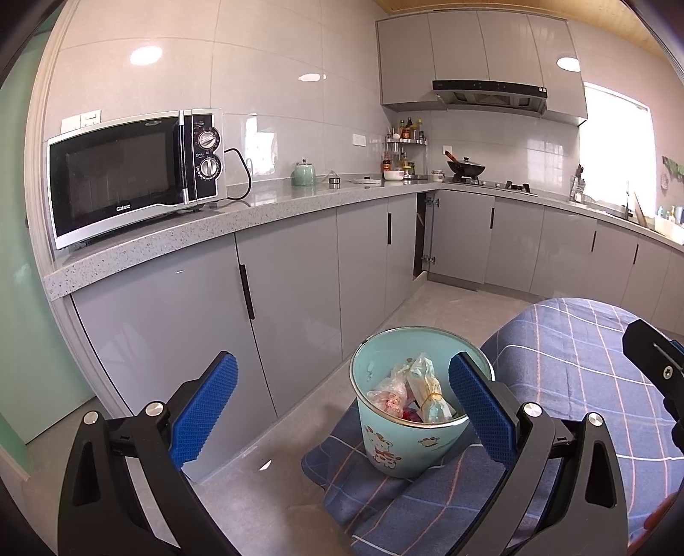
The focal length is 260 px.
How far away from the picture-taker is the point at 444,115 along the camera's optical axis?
193.6 cm

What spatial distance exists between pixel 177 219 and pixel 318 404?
82.8cm

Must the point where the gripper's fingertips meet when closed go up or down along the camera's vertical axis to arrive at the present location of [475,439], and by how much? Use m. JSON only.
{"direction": "down", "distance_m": 0.187}

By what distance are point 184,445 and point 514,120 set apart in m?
2.60

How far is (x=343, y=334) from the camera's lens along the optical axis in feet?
3.55

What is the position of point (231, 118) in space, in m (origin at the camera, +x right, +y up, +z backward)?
(-0.507, 0.752, -0.972)

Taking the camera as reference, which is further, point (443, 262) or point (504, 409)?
point (443, 262)

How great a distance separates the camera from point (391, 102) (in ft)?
6.13

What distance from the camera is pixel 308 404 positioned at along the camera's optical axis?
3.146 ft

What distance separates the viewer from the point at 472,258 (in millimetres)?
1787

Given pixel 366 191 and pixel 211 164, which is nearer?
pixel 211 164

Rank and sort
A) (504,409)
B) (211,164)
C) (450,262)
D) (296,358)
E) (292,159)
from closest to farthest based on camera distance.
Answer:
(504,409)
(211,164)
(296,358)
(292,159)
(450,262)

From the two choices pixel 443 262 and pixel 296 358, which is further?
pixel 443 262

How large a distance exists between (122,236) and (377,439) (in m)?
0.59

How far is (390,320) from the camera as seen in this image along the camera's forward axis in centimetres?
155.6

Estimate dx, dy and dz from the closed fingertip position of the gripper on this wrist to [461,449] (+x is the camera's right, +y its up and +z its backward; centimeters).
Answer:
(17.7, -21.3, -17.2)

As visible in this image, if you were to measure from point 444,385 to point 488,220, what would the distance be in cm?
156.1

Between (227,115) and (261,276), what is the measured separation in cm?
86.0

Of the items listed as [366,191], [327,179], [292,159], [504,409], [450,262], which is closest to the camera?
[504,409]

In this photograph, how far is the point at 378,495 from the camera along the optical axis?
14.66 inches

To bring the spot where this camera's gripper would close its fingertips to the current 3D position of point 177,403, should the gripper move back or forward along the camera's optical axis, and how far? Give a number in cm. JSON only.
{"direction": "back", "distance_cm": 6.3}

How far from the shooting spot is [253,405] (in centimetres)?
72.3

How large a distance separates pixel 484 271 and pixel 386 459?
5.771 ft

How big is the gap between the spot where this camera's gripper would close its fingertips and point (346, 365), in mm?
1093

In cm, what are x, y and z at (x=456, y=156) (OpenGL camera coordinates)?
(103.1, 112.1, -203.1)

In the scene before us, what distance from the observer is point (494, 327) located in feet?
4.68

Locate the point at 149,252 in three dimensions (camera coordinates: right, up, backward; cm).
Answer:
(-34.9, 5.2, -38.4)
